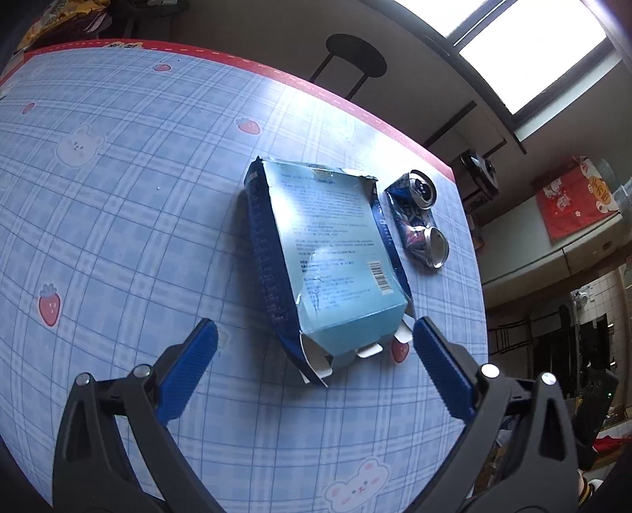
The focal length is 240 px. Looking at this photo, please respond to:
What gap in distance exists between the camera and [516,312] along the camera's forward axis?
1.581 meters

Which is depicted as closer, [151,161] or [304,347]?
[304,347]

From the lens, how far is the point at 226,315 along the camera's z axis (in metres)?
0.153

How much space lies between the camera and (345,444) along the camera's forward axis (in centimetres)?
14.7

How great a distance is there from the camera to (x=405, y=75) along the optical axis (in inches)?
32.50

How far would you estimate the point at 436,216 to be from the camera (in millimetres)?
330

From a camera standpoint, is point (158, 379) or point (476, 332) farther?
point (476, 332)

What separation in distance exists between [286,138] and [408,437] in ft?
1.099

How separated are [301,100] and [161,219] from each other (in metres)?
0.258

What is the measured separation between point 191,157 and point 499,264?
1705mm

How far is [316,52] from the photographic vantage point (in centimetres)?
77.7

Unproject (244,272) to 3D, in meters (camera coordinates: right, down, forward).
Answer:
(-0.052, 0.014, 0.170)

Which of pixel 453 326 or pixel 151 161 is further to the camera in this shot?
pixel 453 326

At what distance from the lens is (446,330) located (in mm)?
247

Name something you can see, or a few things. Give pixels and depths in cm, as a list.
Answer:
- crushed blue drink can [421, 221]: 28.5 cm
- flattened light-blue carton [328, 253]: 17.9 cm
- blue checked tablecloth [119, 221]: 13.5 cm

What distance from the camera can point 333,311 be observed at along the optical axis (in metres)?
0.156

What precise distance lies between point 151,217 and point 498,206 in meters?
1.983

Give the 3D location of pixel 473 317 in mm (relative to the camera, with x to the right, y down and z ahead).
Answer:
(222, 92, 284)
